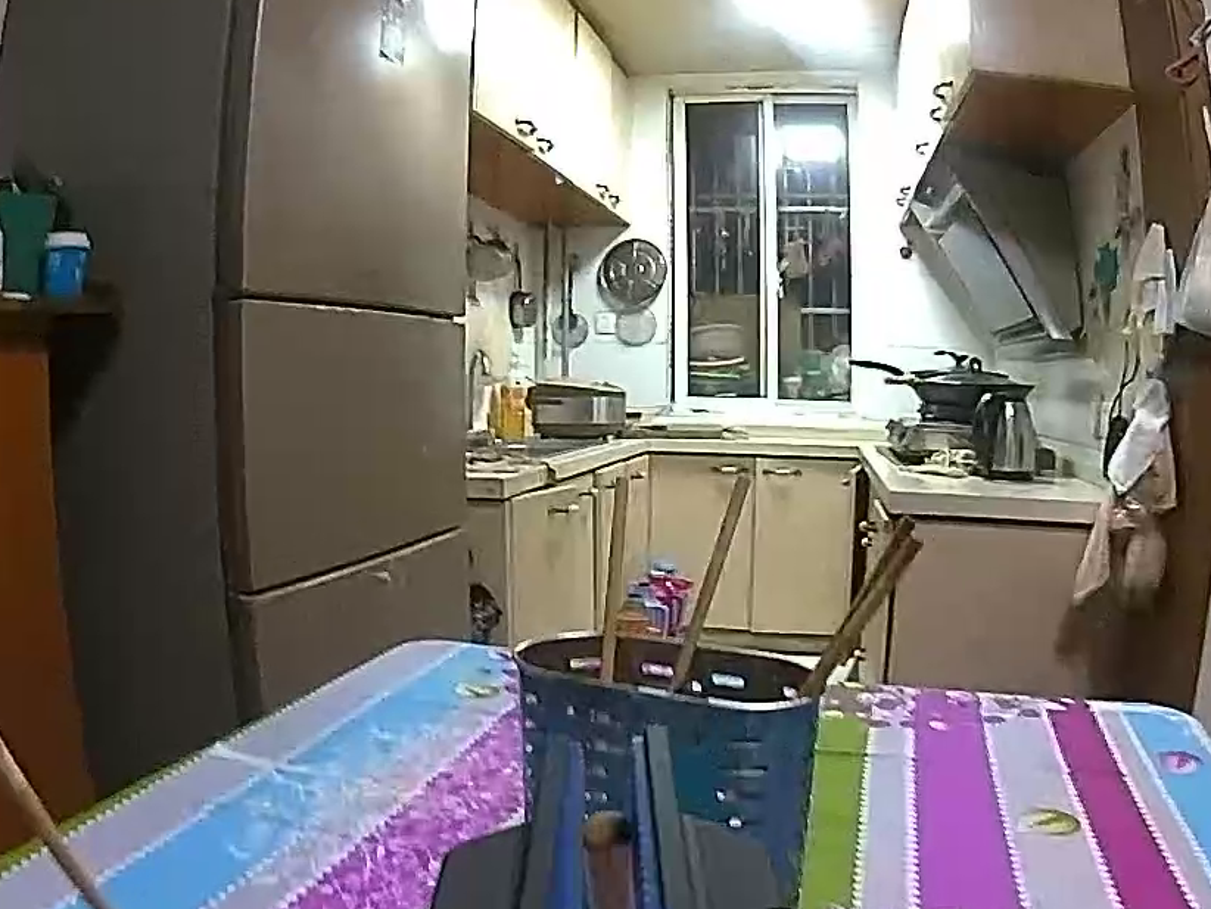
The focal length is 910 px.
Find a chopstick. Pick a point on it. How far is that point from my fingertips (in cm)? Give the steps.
Where the fingertips would meet: at (616, 797), depth ≈ 12.9 cm
Chopstick: at (893, 573), depth ≈ 37.2 cm
Ahead = object depth - fingertip depth = 37.2 - 12.9 = 24.3 cm
Right of the fingertips ≈ 12.0 cm
Down from the fingertips ≈ -2.5 cm
Straight-line distance = sqrt(ahead^2 + right^2 + down^2) = sqrt(24.3^2 + 12.0^2 + (-2.5)^2) = 27.2 cm
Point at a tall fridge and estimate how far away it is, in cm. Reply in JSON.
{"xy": [246, 81], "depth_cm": 89.9}
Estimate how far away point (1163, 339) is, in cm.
134.5
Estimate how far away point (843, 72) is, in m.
3.274
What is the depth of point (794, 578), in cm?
321.8
